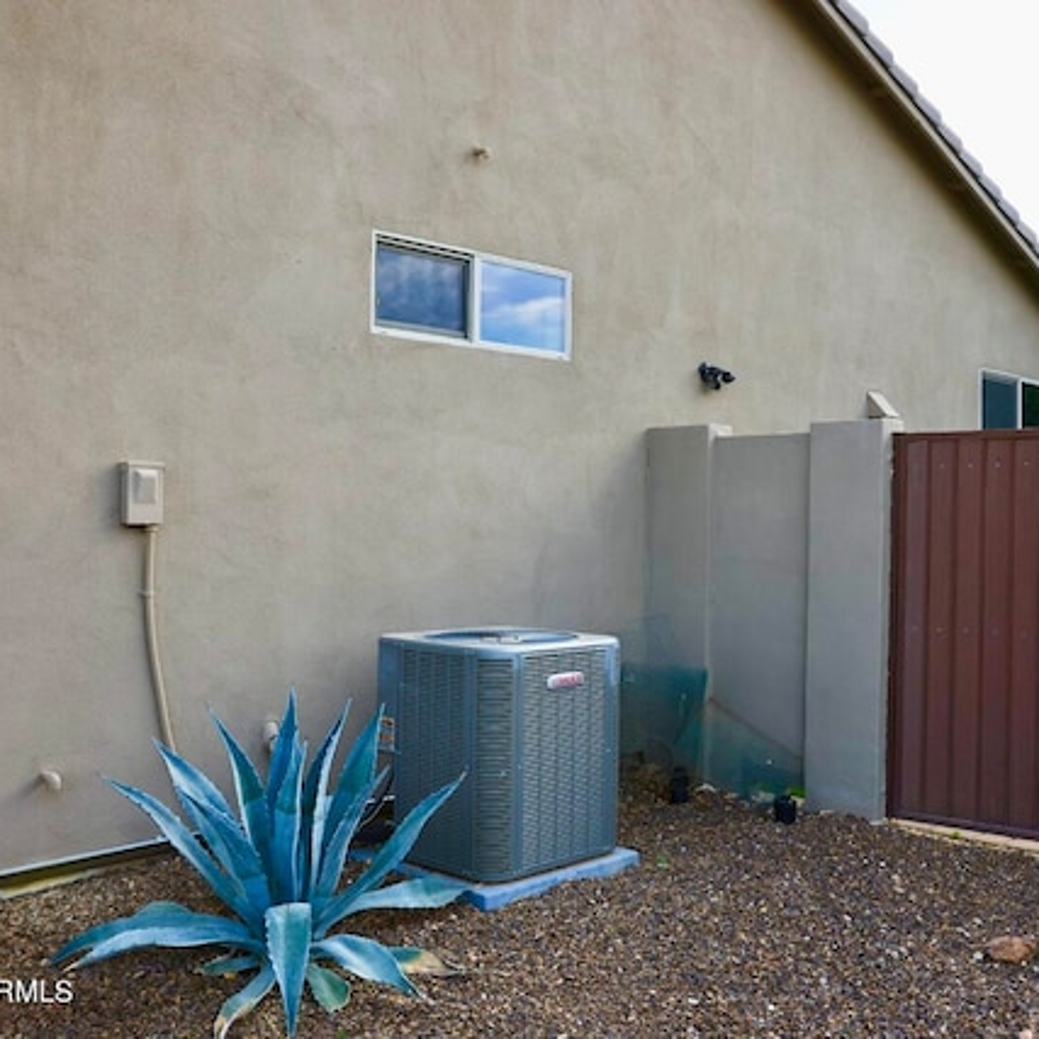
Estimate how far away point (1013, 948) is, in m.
4.395
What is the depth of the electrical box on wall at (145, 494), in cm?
492.2
